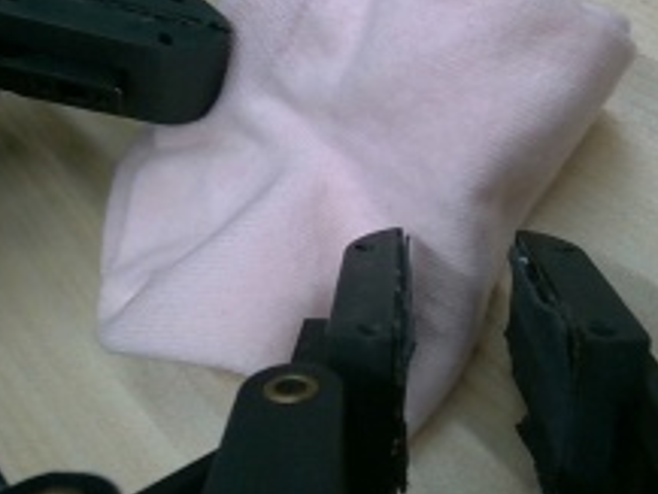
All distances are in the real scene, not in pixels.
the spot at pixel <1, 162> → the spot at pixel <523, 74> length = 14.9 centimetres.
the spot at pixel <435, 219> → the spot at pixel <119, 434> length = 8.7 centimetres.
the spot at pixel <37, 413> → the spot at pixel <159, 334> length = 6.4 centimetres.
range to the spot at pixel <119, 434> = 14.1 centimetres.
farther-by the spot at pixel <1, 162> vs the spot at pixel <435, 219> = 9.2 centimetres.
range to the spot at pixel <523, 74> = 8.4 centimetres.
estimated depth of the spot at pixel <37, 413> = 15.1 centimetres.
